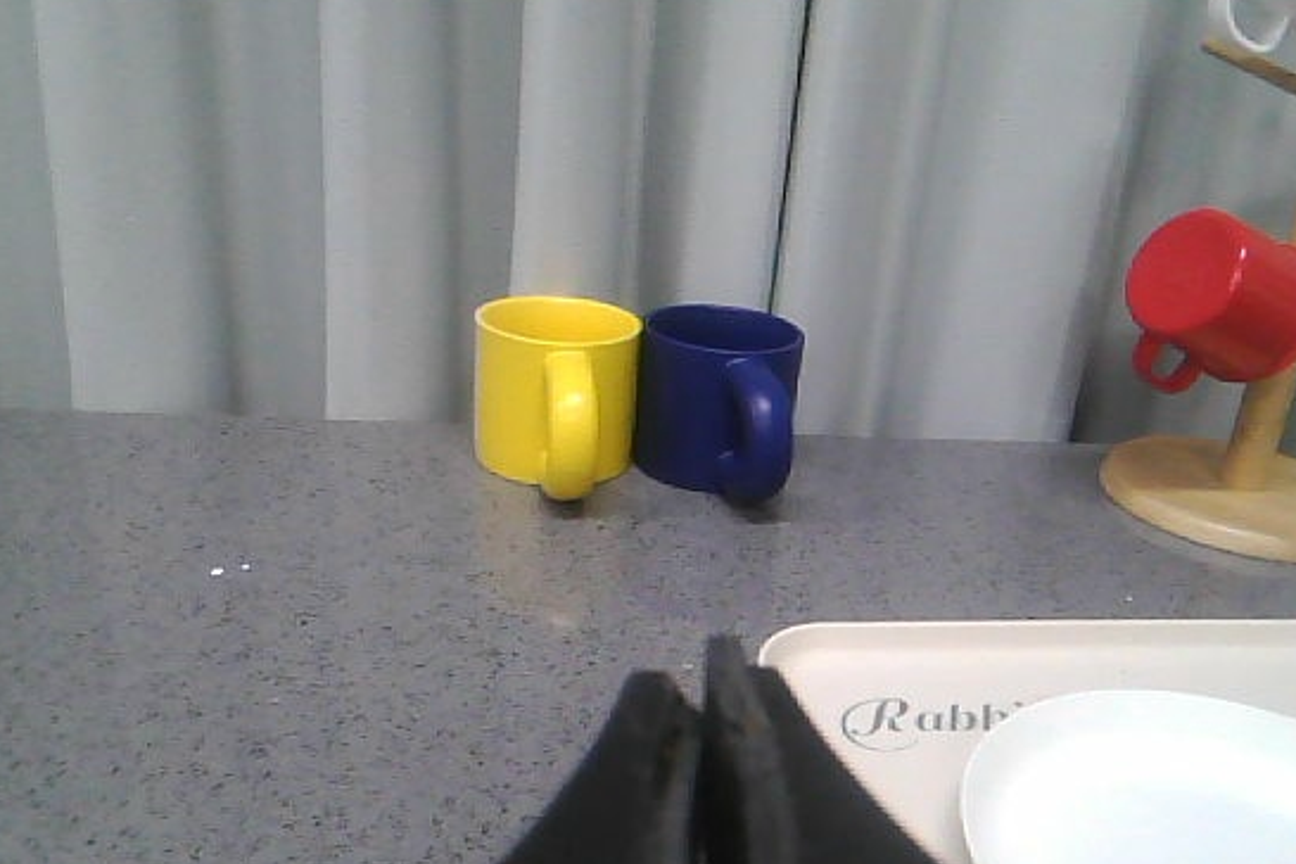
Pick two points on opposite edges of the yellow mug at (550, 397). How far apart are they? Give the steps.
Actual span: about 8.2 cm
Opposite edges: (475, 397), (632, 397)
Apparent span = 632 - 475 = 157 px
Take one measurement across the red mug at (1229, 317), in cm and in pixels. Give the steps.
Actual span: about 8.5 cm
Opposite edges: (1218, 210), (1236, 380)
Apparent span = sqrt((1236 - 1218)^2 + (380 - 210)^2) = 171 px
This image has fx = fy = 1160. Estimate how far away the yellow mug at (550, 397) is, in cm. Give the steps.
Distance = focal length * actual span / apparent span = 1160 * 8.2 / 157 = 60.6 cm
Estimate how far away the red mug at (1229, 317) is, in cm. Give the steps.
Distance = focal length * actual span / apparent span = 1160 * 8.5 / 171 = 57.7 cm
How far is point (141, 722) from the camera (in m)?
0.40
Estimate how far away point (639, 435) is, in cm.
63.7
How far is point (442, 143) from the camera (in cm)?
63.2
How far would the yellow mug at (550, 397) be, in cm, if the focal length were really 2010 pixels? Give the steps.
Distance = focal length * actual span / apparent span = 2010 * 8.2 / 157 = 105.0 cm
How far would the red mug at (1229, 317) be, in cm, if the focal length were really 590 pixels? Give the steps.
Distance = focal length * actual span / apparent span = 590 * 8.5 / 171 = 29.3 cm
